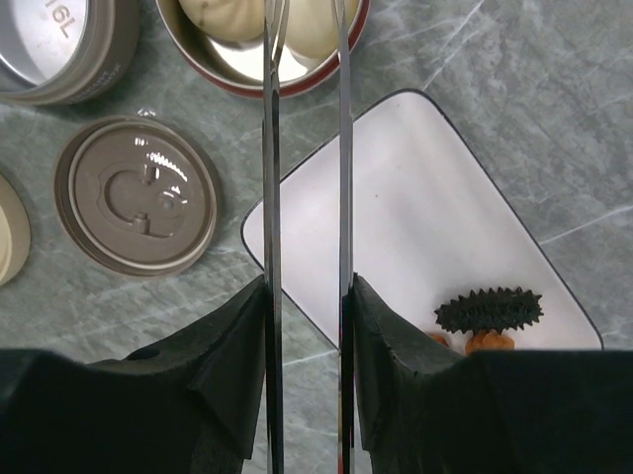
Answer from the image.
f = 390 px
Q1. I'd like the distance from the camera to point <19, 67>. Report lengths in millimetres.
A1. Estimated at 254 mm.

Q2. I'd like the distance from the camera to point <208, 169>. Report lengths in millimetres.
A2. Estimated at 270 mm.

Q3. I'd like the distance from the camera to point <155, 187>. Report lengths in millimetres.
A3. Estimated at 278 mm.

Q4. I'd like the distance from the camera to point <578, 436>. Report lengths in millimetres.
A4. Estimated at 29 mm.

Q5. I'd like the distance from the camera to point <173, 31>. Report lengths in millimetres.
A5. Estimated at 204 mm.

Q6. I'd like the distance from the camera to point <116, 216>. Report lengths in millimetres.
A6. Estimated at 283 mm.

